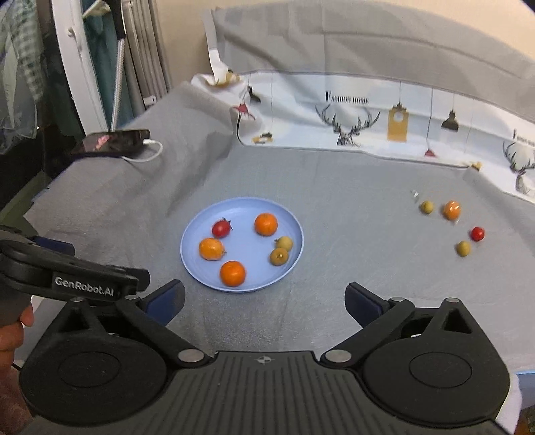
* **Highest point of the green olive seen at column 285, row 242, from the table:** 2.6 cm
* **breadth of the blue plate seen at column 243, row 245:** 19.7 cm
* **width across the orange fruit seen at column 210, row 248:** 4.0 cm
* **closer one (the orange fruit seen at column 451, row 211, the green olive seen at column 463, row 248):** The green olive
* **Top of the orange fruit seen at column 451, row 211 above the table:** 2.9 cm
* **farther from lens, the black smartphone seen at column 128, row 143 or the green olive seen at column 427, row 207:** The green olive
